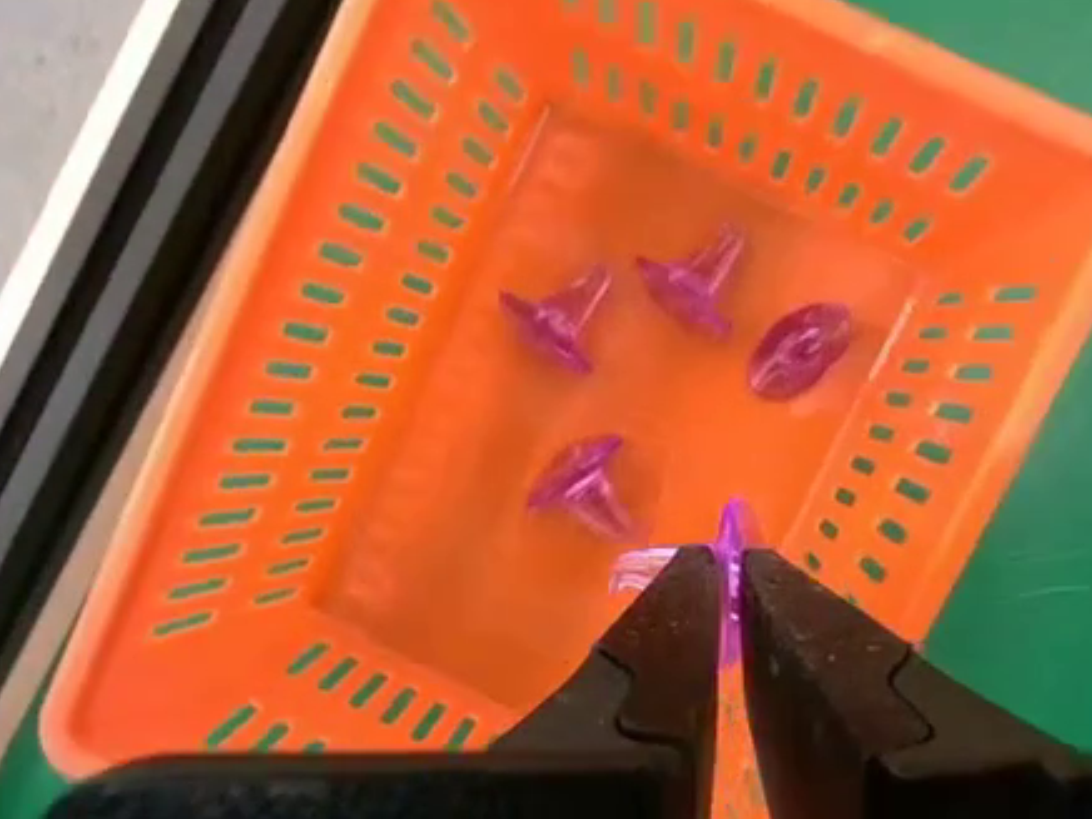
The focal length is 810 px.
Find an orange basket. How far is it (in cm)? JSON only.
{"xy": [344, 607], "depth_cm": 17.5}
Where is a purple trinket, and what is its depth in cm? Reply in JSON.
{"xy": [807, 336], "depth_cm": 16.2}
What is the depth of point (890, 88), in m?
0.113
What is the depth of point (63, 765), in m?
0.123
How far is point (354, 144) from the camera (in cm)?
12.4
